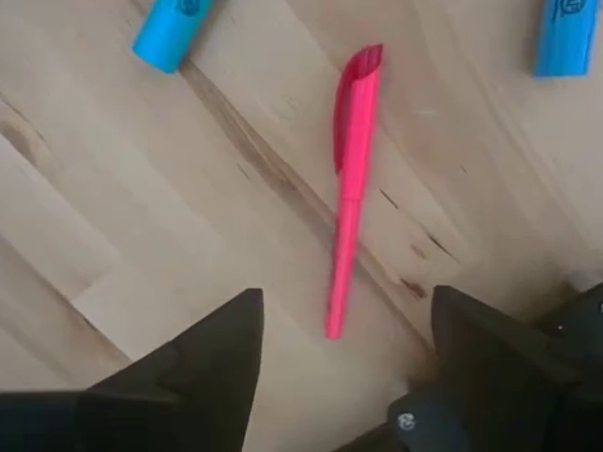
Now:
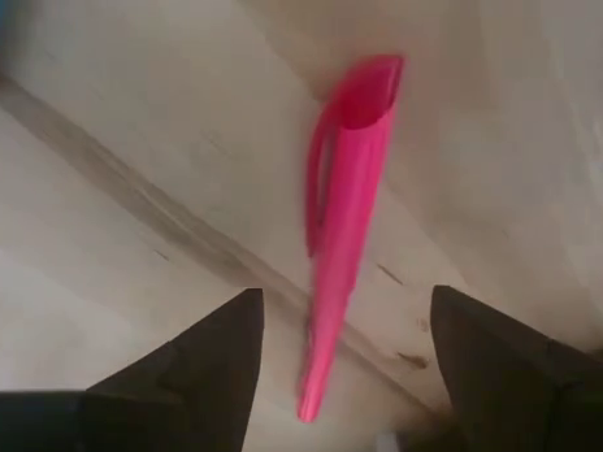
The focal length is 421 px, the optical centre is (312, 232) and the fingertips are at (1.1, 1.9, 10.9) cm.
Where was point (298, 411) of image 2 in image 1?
[326, 325]
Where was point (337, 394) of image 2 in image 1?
[355, 317]
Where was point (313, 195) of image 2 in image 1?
[338, 132]
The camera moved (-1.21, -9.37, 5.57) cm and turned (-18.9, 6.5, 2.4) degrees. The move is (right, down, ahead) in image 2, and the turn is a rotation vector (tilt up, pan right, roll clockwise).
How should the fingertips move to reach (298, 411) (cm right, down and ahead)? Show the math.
In image 1: (326, 325)
Lens distortion: small
Without the rotation = (326, 325) rotated by (18.9, -6.5, -2.4) degrees = (279, 185)
Parallax in y = 185 - 411 = -226 px
Pixels from centre = 185 - 232 = -47 px
Depth = (focal length × move down - pixels from centre × move ahead) / parallax = (421 × (-9.37) - (-47) × 5.57) / (-226) = (-3944.77 - (-261.79)) / (-226) = -3682.98 / (-226) = 16.3 cm
Right of the camera = (x - centre x) × depth / focal length = (298 - 312) × 16.3 / 421 = -0.5 cm
Down from the camera = (y - centre y) × depth / focal length = (411 - 232) × 16.3 / 421 = 6.9 cm
Offset = (right, down, depth) - fingertips = (-0.5, 6.9, 16.3) - (1.1, 1.9, 10.9) = (-1.6, 5.0, 5.4) cm
Would closing now pinch that exact spot? no
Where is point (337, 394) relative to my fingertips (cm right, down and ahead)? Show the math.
In image 1: (355, 317)
Lens distortion: small
Without the rotation = (355, 317) rotated by (18.9, -6.5, -2.4) degrees = (307, 176)
Parallax in y = 176 - 394 = -218 px
Pixels from centre = 176 - 232 = -56 px
Depth = (focal length × move down - pixels from centre × move ahead) / parallax = (421 × (-9.37) - (-56) × 5.57) / (-218) = (-3944.77 - (-311.92)) / (-218) = -3632.85 / (-218) = 16.7 cm
Right of the camera = (x - centre x) × depth / focal length = (337 - 312) × 16.7 / 421 = 1.0 cm
Down from the camera = (y - centre y) × depth / focal length = (394 - 232) × 16.7 / 421 = 6.4 cm
Offset = (right, down, depth) - fingertips = (1.0, 6.4, 16.7) - (1.1, 1.9, 10.9) = (-0.1, 4.5, 5.8) cm
Would closing now pinch that exact spot? no
